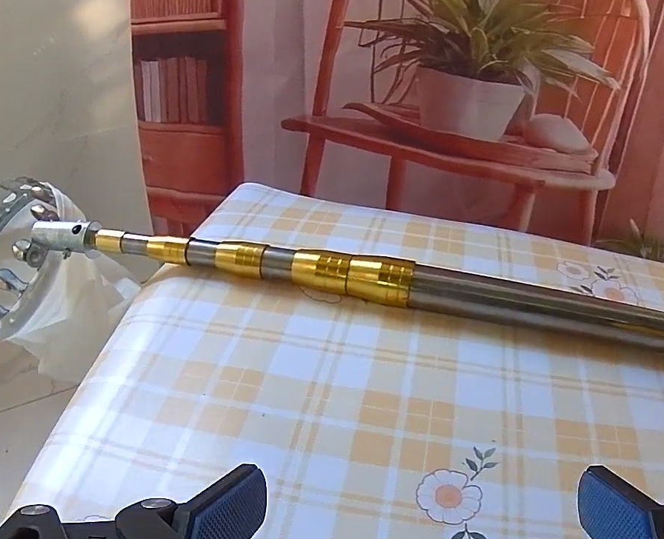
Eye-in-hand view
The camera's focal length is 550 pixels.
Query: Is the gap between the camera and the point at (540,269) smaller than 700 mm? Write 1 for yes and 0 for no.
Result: 1
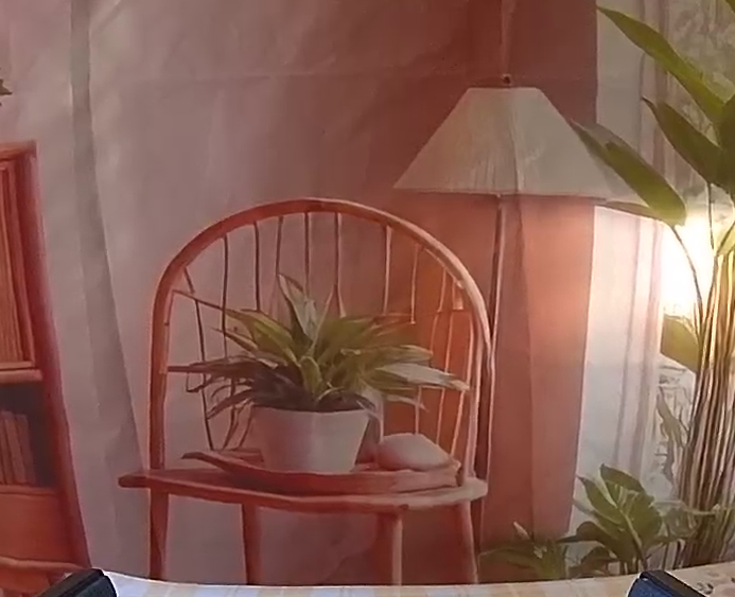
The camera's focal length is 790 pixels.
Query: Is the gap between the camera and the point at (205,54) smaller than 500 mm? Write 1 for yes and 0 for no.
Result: 0
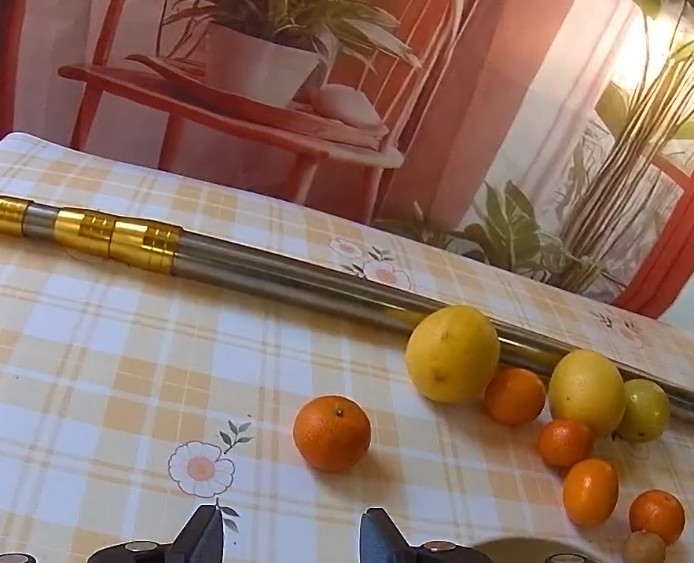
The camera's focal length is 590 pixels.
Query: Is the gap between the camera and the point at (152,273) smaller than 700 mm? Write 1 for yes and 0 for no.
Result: 1
